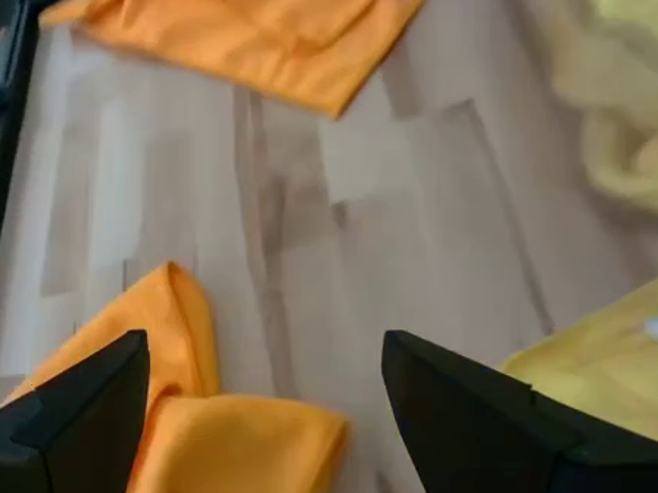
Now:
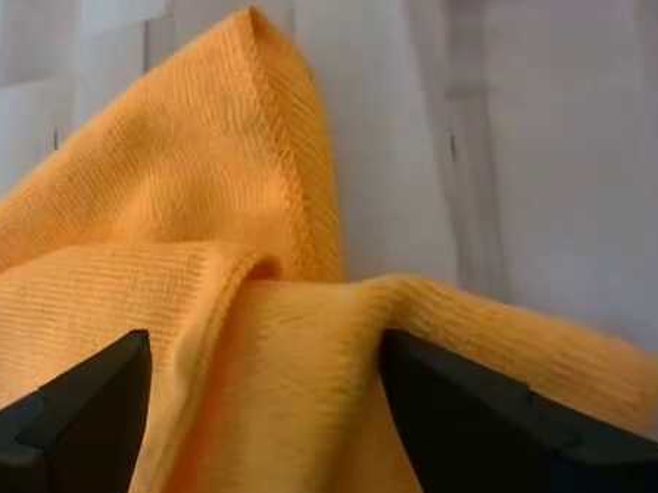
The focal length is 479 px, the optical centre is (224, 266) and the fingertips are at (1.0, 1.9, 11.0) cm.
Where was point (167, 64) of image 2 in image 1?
[130, 290]
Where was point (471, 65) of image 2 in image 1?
[275, 280]
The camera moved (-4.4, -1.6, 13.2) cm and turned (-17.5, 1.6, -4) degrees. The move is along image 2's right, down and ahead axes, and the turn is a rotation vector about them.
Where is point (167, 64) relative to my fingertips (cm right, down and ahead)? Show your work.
Same point in image 1: (130, 290)
Lens distortion: small
Corrected for the turn = (130, 290) rotated by (17.5, -1.6, 4) degrees = (116, 133)
Shift in y = 133 - 64 = 69 px
Pixels from centre = 133 - 266 = -133 px
Depth = (focal length * move down - pixels from centre * move ahead) / shift = (479 * (-1.6) - (-133) * 13.2) / 69 = (-766.4 - (-1755.6)) / 69 = 989.2 / 69 = 14.3 cm
Right of the camera = (x - centre x) * depth / focal length = (167 - 224) * 14.3 / 479 = -1.7 cm
Down from the camera = (y - centre y) * depth / focal length = (64 - 266) * 14.3 / 479 = -6.0 cm
Offset = (right, down, depth) - fingertips = (-1.7, -6.0, 14.3) - (1.0, 1.9, 11.0) = (-2.7, -7.9, 3.3) cm
Between the fingers? no
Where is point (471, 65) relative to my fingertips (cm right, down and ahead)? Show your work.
Same point in image 1: (275, 280)
Lens distortion: small
Corrected for the turn = (275, 280) rotated by (17.5, -1.6, 4) degrees = (267, 134)
Shift in x = 267 - 471 = -204 px
Pixels from centre = 267 - 224 = 43 px
Depth = (focal length * move right - pixels from centre * move ahead) / shift = (479 * (-4.4) - 43 * 13.2) / (-204) = (-2107.6 - 567.6) / (-204) = -2675.2 / (-204) = 13.1 cm
Right of the camera = (x - centre x) * depth / focal length = (471 - 224) * 13.1 / 479 = 6.8 cm
Down from the camera = (y - centre y) * depth / focal length = (65 - 266) * 13.1 / 479 = -5.5 cm
Offset = (right, down, depth) - fingertips = (6.8, -5.5, 13.1) - (1.0, 1.9, 11.0) = (5.8, -7.4, 2.1) cm
Between the fingers? no
